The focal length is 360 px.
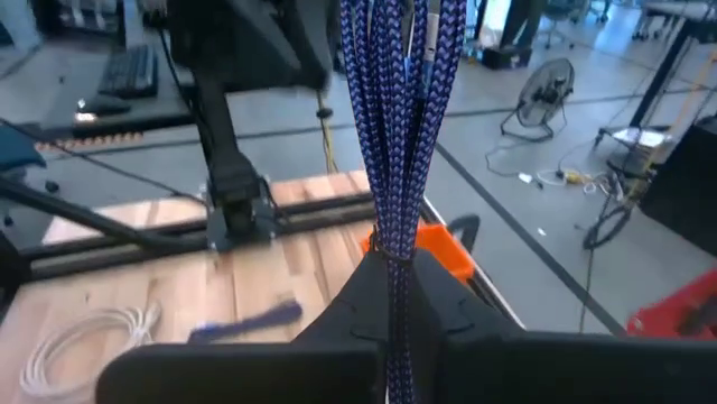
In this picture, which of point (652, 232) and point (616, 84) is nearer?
point (652, 232)

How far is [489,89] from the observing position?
3777 millimetres

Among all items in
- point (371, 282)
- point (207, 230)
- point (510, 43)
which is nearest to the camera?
point (371, 282)

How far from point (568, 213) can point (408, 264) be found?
2447 millimetres

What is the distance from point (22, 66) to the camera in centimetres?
361.9

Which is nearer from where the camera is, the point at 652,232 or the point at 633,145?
the point at 652,232

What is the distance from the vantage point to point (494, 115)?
3.28 meters

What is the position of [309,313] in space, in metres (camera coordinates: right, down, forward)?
(-0.072, 0.171, 0.572)

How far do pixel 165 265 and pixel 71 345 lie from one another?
170 millimetres

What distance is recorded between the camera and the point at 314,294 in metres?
0.60

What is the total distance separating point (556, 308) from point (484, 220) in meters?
0.62

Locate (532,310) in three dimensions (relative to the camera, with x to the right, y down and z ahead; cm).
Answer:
(79.3, 47.3, 161.9)

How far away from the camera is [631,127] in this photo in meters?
2.81

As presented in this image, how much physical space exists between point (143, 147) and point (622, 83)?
475.9 centimetres

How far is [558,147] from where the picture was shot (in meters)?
2.84

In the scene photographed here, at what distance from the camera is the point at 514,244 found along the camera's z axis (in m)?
1.96

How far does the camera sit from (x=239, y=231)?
2.183ft

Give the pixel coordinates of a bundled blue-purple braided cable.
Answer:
[391,134]
